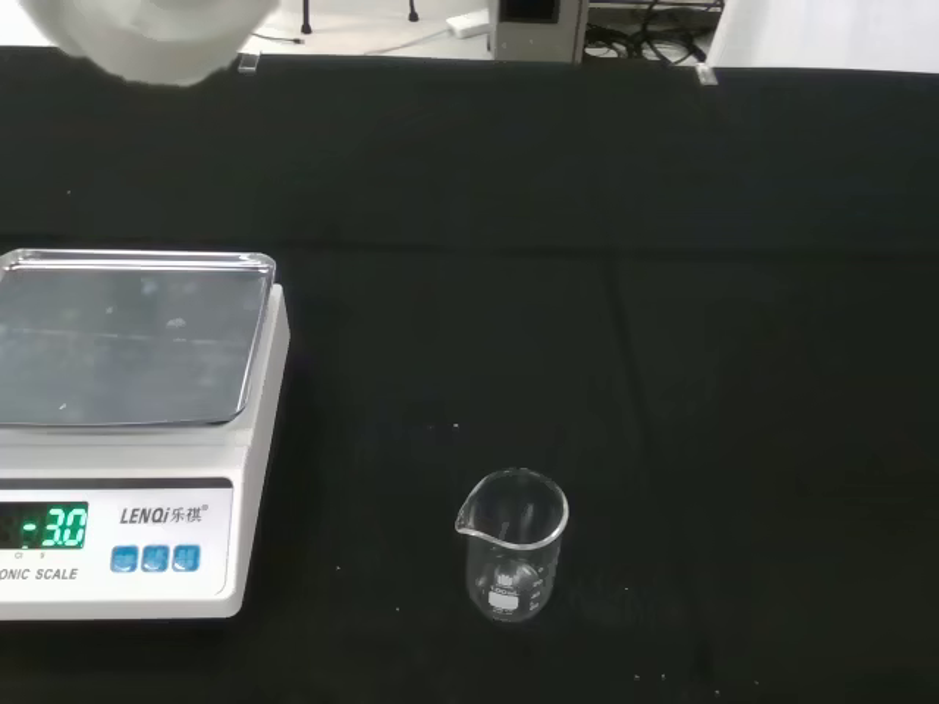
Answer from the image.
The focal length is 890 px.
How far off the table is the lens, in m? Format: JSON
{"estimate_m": 0.462}

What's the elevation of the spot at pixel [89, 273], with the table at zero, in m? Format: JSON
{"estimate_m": 0.071}

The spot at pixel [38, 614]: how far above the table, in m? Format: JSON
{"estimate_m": 0.025}

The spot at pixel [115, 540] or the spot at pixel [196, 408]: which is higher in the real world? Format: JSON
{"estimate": "spot at pixel [196, 408]"}

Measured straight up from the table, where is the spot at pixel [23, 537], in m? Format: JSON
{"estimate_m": 0.043}

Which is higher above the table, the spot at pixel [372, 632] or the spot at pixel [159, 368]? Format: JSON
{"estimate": "spot at pixel [159, 368]"}

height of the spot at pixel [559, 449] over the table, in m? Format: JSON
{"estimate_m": 0.000}

